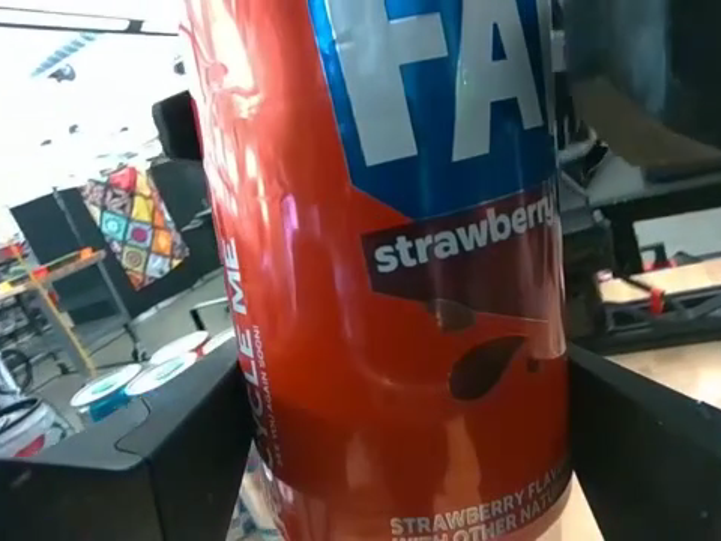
(1) I want to know how far the surface at <78, 478> is from the surface at <176, 432>. Measure in centimetres. Roughly is fine. Digits only.
Solution: 2
(2) I want to know how far the surface at <582, 409> is from the surface at <613, 209>. Measure in centimetres. Roughly is fine. Digits only.
Solution: 75
(3) I want to know how far the surface at <89, 283> is from the surface at <678, 286>. Measure in centimetres. Roughly is fine. Digits only.
Solution: 450
(4) How far does the surface at <613, 209> lie from the point of view of this shot in centimetres? Roughly is fine. Digits only.
Solution: 74
(5) When you look at this photo, can you tell me which of the two, the surface at <89, 283> or the surface at <176, 432>, is positioned farther away from the camera that took it?
Solution: surface at <89, 283>
(6) Say which is more distant from the camera: the surface at <78, 478> or the surface at <678, 286>.
Solution: surface at <678, 286>
(7) How far back is the surface at <81, 371> relative to the surface at <582, 409>, as seen by the camera in centimetres? Roughly is fine. Digits only.
Solution: 391
